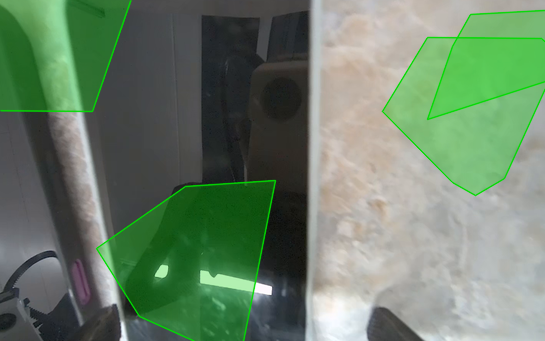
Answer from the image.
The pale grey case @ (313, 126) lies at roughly 84 millimetres from the camera.
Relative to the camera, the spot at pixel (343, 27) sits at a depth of 78 millimetres.
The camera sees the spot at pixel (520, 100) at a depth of 82 millimetres.
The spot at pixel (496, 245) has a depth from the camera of 92 millimetres.
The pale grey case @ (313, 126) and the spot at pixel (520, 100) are 55 millimetres apart.
